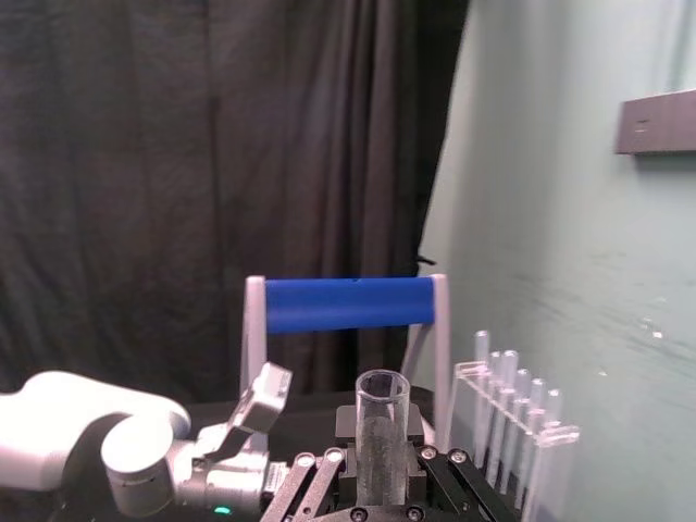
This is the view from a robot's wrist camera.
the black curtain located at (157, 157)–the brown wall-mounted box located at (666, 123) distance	1136 mm
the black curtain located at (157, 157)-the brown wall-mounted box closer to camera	The brown wall-mounted box
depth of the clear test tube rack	504 mm
